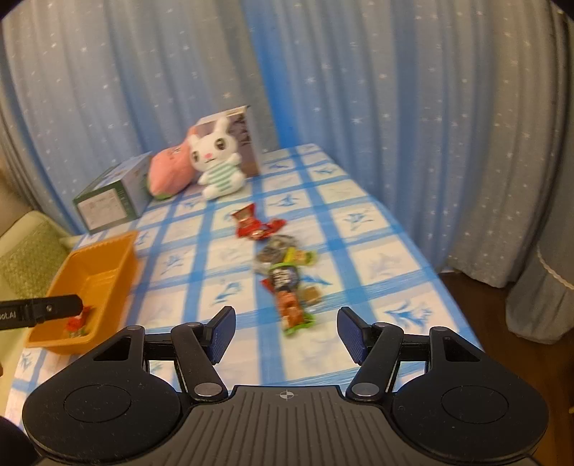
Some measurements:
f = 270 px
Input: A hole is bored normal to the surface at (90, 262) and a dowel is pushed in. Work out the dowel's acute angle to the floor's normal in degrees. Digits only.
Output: 75
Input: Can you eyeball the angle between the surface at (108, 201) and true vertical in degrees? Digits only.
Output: 3
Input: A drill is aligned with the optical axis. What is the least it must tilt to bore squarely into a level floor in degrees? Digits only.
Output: 54
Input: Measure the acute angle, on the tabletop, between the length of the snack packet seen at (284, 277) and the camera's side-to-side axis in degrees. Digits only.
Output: 77
